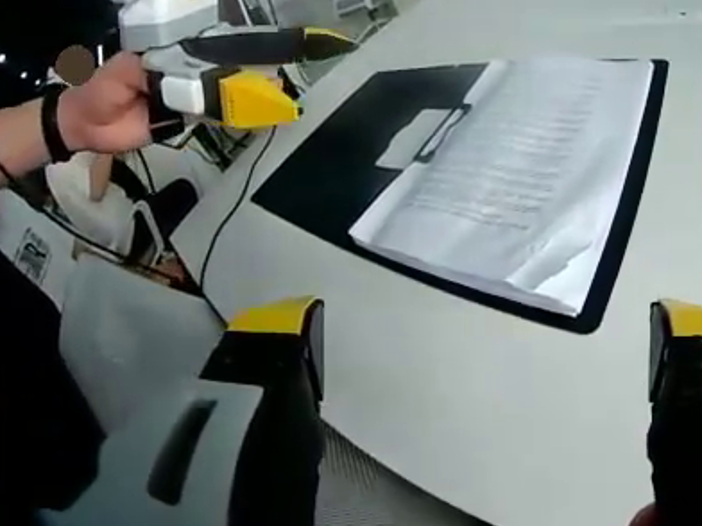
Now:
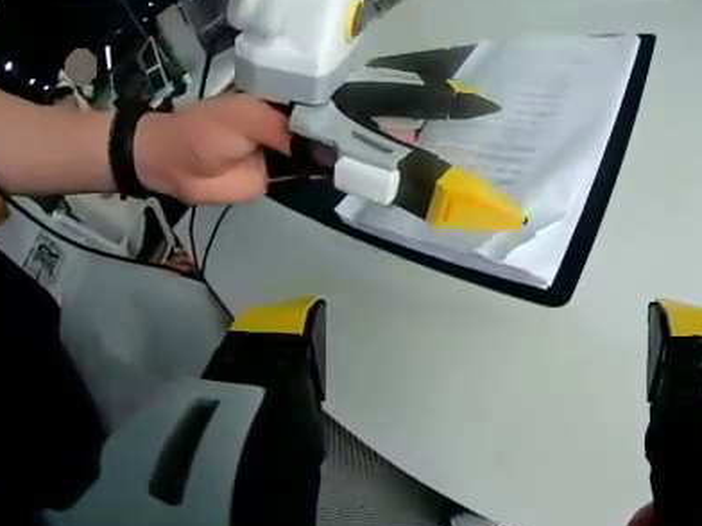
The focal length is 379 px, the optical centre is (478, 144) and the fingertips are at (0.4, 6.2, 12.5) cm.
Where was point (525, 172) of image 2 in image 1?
[551, 199]
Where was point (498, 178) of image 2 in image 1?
[524, 204]
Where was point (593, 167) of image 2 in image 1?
[616, 194]
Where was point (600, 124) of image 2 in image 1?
[621, 151]
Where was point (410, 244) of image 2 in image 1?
[433, 270]
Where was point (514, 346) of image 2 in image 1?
[539, 369]
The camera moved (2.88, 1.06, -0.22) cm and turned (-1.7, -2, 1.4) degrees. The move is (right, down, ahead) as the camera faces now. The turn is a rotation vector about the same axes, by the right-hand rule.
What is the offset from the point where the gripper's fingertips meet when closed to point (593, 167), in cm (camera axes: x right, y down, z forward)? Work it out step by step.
In image 1: (616, 194)
Lens distortion: too large to triangulate
Depth ~ 26.9 cm
Right of the camera ~ 8.5 cm
Down from the camera ~ 1.7 cm
Offset = (right, down, depth) - fingertips = (8.5, 1.7, 26.9) - (0.4, 6.2, 12.5) = (8.1, -4.5, 14.4) cm
Would closing now pinch that exact spot? no
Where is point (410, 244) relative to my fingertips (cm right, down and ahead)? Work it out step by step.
In image 1: (433, 270)
Lens distortion: small
Corrected for the turn = (433, 270) rotated by (1.7, 2, -1.4) degrees = (450, 258)
Disparity in x = 450 - 410 = 40 px
Pixels from centre = 450 - 478 = -28 px
Depth = (focal length * move right - pixels from centre * move ahead) / disparity = (379 * 2.88 - (-28) * (-0.22)) / 40 = (1091.52 - 6.16) / 40 = 1085.36 / 40 = 27.1 cm
Right of the camera ~ -5.0 cm
Down from the camera ~ 7.4 cm
Offset = (right, down, depth) - fingertips = (-5.0, 7.4, 27.1) - (0.4, 6.2, 12.5) = (-5.4, 1.2, 14.6) cm
Would closing now pinch that exact spot? no
